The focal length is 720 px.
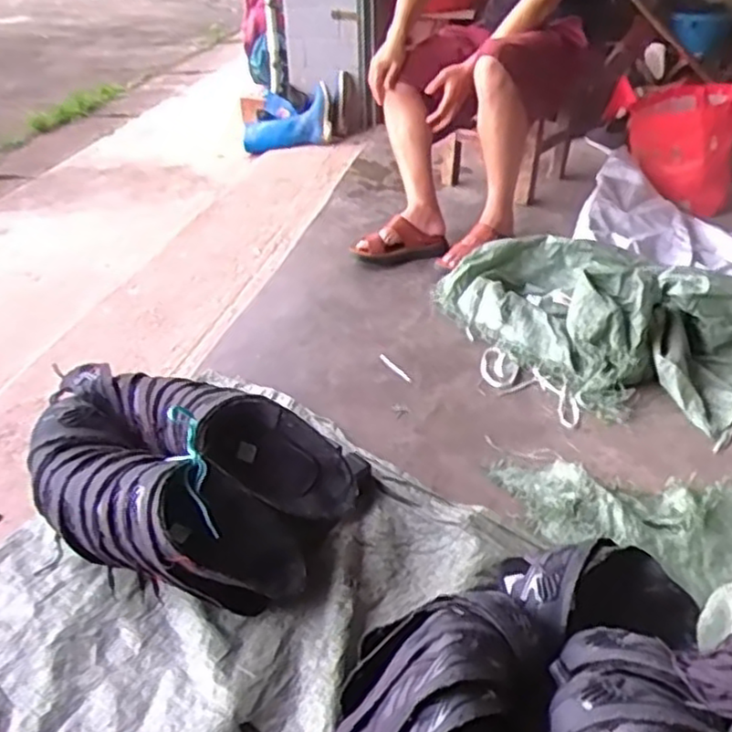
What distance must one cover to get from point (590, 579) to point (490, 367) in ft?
2.018

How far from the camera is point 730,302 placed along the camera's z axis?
1545 mm

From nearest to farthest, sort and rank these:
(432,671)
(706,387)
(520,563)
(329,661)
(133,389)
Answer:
(432,671)
(329,661)
(520,563)
(133,389)
(706,387)

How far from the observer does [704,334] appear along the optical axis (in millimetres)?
1537

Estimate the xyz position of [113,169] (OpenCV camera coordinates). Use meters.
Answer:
(-0.884, -0.689, 2.509)

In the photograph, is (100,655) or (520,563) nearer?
(100,655)

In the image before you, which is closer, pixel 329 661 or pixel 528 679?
pixel 528 679

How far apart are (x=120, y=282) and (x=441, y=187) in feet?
3.345

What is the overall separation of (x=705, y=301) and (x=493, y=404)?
533 mm

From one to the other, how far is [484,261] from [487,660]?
44.58 inches

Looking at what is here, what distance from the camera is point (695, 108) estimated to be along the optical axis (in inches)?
82.93

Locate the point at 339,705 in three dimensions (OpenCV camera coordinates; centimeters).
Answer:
(-3.1, 40.7, 85.8)

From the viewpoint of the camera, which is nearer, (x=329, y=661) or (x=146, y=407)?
(x=329, y=661)

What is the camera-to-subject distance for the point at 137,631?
968 millimetres

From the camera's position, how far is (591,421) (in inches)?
54.51

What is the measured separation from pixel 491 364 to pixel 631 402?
0.286 m

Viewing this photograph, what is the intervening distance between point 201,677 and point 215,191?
1950mm

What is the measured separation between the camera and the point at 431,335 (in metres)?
1.634

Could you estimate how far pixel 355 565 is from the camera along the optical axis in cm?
105.9

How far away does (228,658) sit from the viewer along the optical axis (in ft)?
3.027

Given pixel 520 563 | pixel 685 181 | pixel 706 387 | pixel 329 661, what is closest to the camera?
pixel 329 661

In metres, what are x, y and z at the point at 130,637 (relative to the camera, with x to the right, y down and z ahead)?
(-0.315, 0.364, 0.959)

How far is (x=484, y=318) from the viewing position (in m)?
1.583
